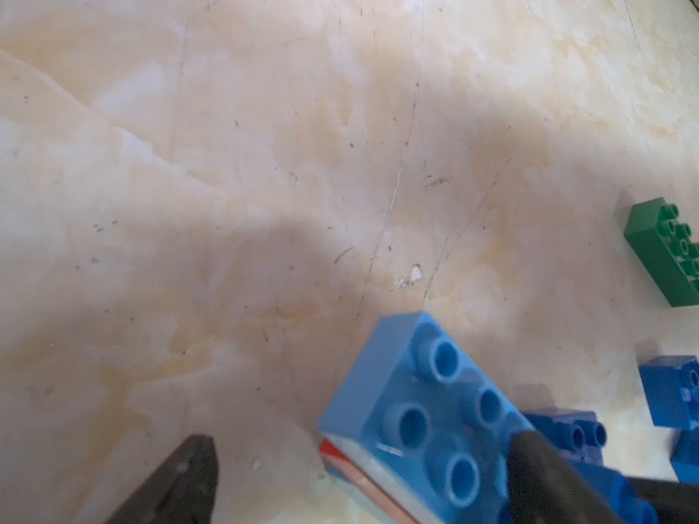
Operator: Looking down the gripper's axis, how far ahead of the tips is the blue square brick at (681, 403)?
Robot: Roughly 10.1 cm.
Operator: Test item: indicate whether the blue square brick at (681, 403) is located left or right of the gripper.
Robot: Right, judging by the image.
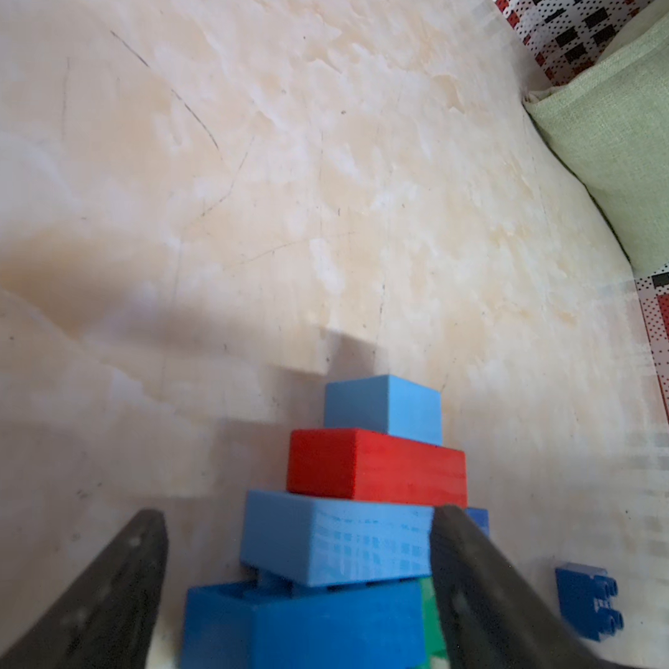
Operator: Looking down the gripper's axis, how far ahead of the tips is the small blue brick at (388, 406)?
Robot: Roughly 5.1 cm.
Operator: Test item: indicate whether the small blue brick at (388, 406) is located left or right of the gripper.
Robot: Right, judging by the image.
